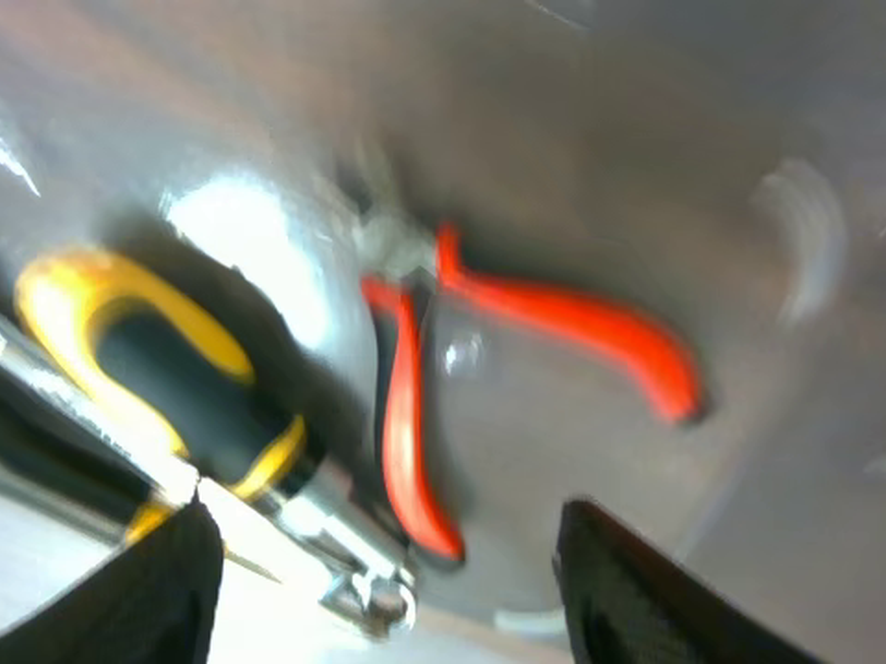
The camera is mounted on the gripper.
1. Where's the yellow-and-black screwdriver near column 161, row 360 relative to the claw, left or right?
left
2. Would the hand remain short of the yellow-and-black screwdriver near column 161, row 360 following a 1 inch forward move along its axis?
yes
